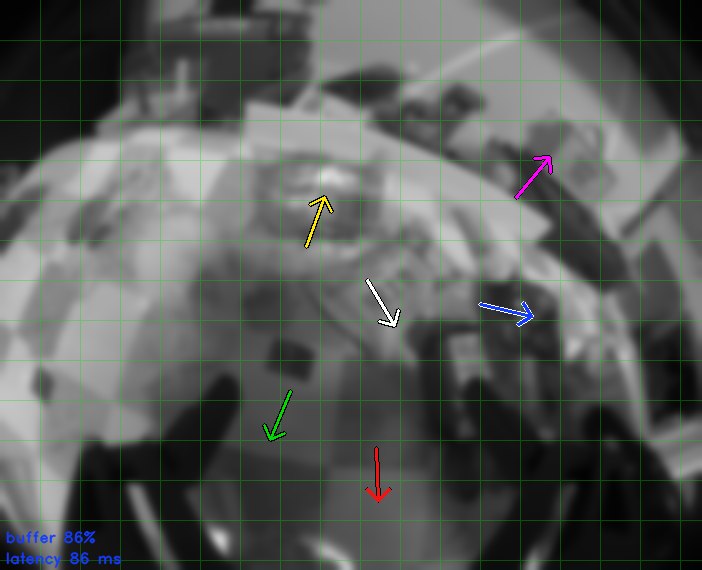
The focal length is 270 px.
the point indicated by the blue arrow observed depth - 16 cm
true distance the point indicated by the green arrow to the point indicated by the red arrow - 7 cm
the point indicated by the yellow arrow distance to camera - 15 cm
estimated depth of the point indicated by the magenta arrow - 37 cm
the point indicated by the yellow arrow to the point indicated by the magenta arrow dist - 52 cm
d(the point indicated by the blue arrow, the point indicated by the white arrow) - 11 cm
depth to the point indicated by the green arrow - 12 cm
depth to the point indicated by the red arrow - 12 cm
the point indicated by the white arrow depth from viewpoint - 14 cm
